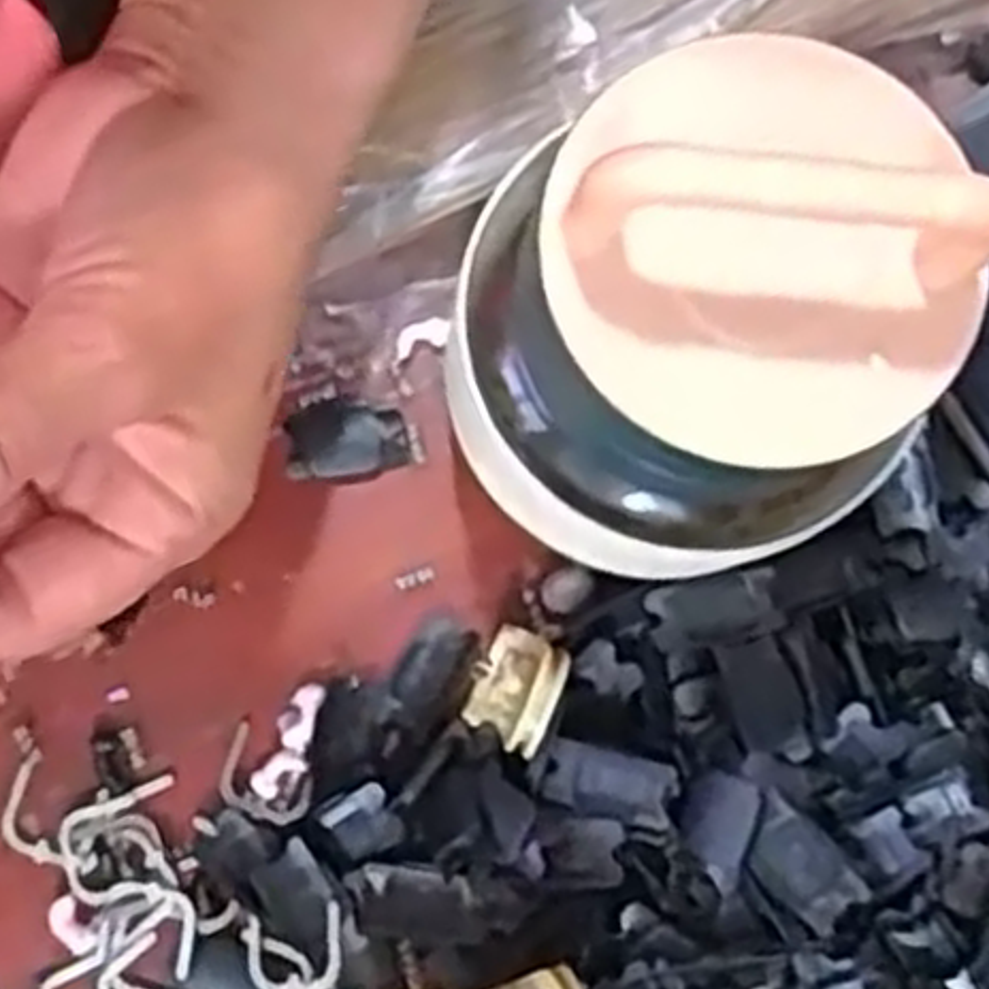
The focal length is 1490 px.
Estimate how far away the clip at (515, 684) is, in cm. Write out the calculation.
Edges: (544, 636), (500, 746)
Real size ≈ 2.3 cm
Size in pixels = sqrt((544 - 500)^2 + (746 - 636)^2) = 118 px
Depth = focal length * real size / size in pixels = 1490 * 2.3 / 118 = 29.0 cm
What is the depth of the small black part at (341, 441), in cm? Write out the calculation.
Edges: (284, 438), (413, 438)
Real size ≈ 2.6 cm
Size in pixels = 413 - 284 = 129 px
Depth = focal length * real size / size in pixels = 1490 * 2.6 / 129 = 30.0 cm
